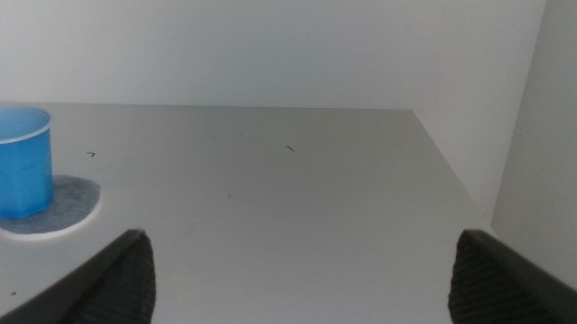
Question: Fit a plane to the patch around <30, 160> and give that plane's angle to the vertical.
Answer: 5 degrees

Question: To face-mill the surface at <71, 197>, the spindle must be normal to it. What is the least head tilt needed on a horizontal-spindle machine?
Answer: 90 degrees

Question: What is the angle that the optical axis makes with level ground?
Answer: 30 degrees

